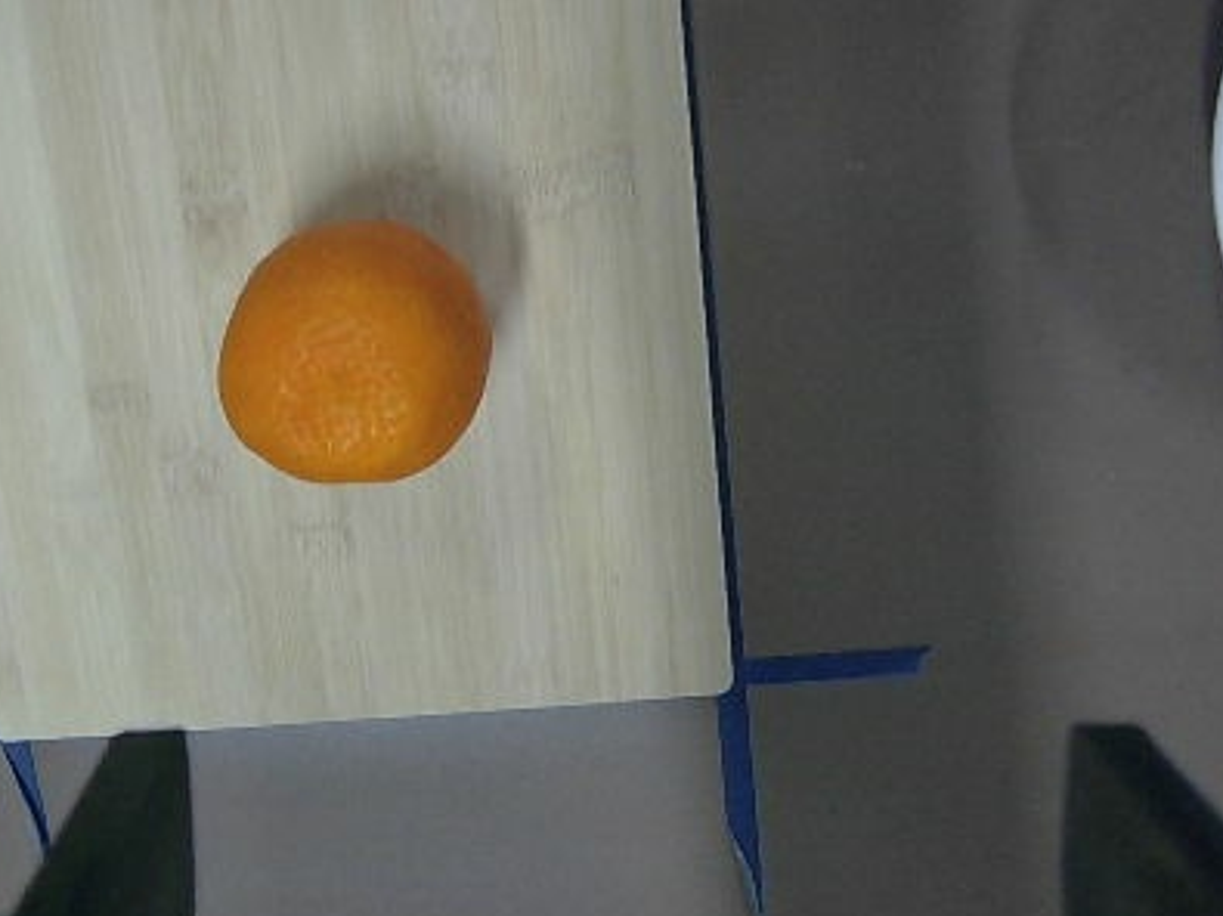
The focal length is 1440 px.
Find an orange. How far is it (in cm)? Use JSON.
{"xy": [354, 351], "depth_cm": 35.6}
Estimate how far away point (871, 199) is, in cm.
42.5
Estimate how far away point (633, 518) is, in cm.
43.8
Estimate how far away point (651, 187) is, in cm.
41.3
